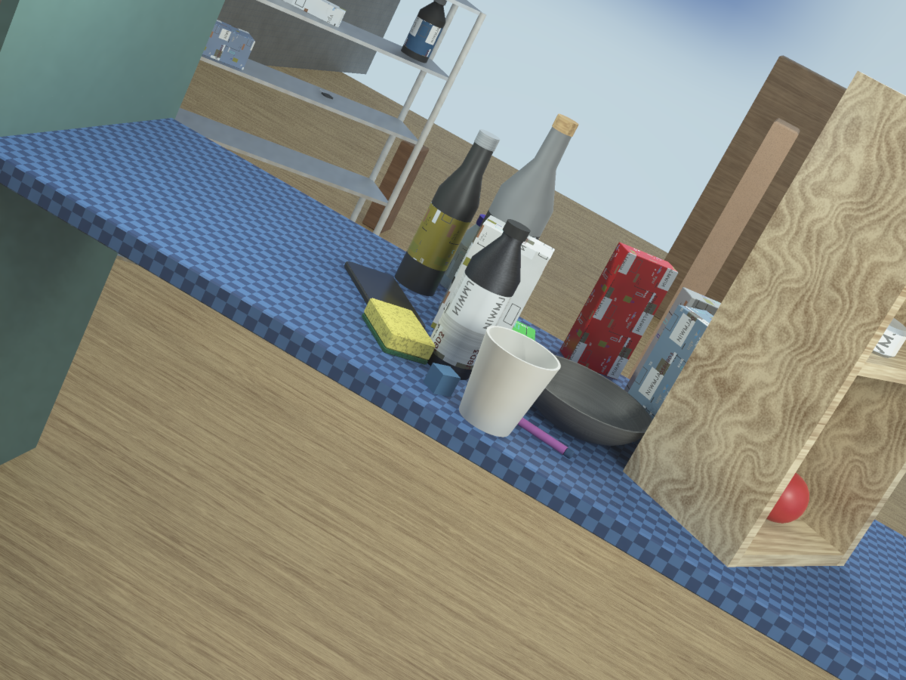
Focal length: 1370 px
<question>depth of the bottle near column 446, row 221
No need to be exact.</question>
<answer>1.8 m</answer>
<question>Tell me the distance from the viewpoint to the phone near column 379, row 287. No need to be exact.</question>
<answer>1.8 m</answer>
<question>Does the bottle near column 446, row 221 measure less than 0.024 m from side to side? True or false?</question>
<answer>false</answer>
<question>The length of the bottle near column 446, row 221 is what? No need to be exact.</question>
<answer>0.2 m</answer>
